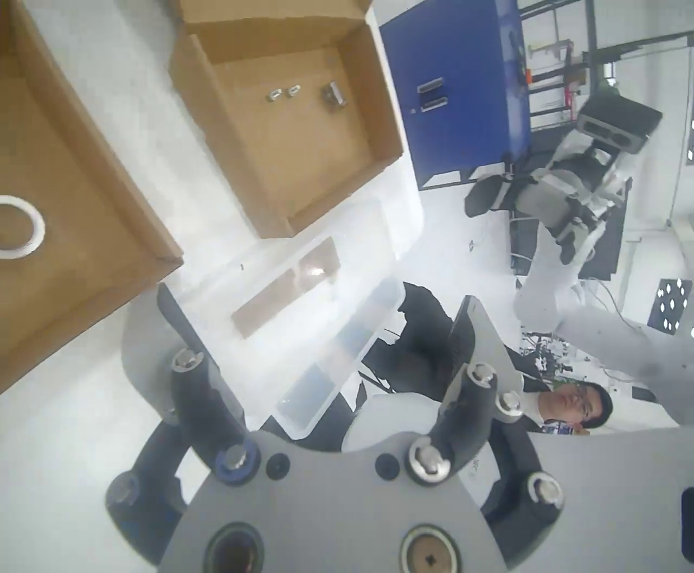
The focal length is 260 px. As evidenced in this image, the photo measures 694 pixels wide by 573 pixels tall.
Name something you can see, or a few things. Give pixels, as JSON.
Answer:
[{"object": "ring", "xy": [16, 228]}]

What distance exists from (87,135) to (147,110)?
3.83 inches

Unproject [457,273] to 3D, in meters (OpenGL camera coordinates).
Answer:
(1.365, 0.145, -2.906)

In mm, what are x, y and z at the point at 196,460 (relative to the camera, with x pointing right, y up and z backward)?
(-174, -216, -311)

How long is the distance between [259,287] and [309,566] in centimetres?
33.7

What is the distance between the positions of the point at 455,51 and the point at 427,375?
1.315 metres

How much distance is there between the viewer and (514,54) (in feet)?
3.193

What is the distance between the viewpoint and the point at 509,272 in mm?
4804

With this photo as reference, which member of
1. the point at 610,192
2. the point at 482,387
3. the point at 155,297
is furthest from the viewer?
the point at 610,192

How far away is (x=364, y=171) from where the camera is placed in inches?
18.82

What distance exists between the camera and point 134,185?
19.7 cm

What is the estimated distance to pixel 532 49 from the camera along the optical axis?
2.985m

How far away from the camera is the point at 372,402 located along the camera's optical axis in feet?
1.733

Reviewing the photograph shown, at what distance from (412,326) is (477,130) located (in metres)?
0.888

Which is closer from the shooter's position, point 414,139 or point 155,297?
point 155,297

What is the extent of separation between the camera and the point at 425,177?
51.94 inches

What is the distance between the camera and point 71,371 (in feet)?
0.729

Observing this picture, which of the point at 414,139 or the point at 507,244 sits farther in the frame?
the point at 507,244
